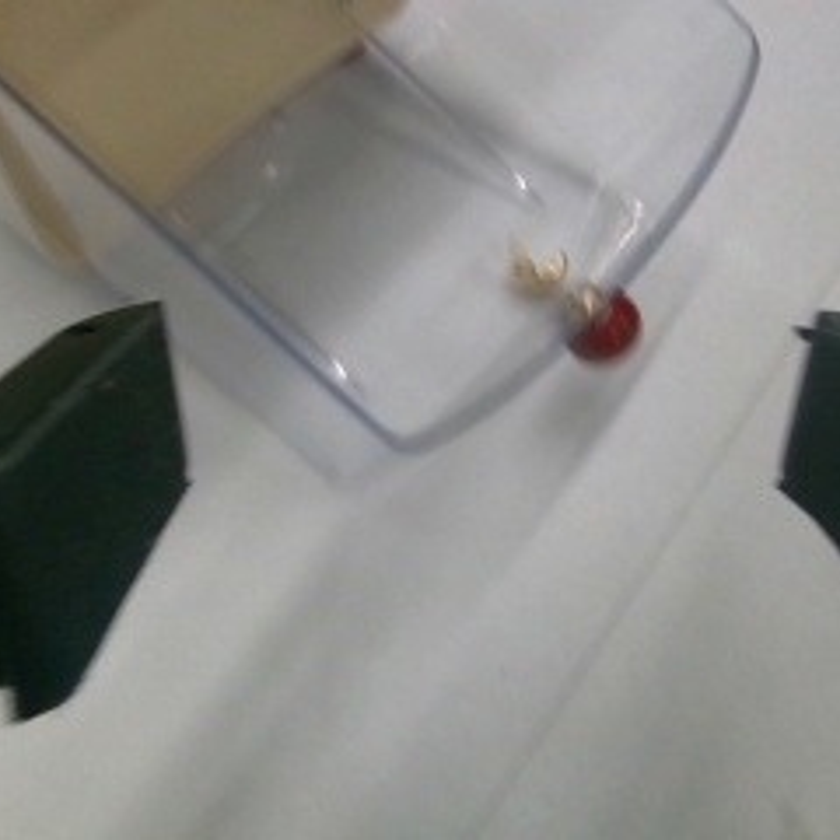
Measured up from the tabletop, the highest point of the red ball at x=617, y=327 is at 3.3 cm.
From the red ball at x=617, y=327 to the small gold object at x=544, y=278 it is 4.3 cm.
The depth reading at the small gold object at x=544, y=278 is 20.0 cm.
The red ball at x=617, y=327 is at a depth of 16.2 cm.
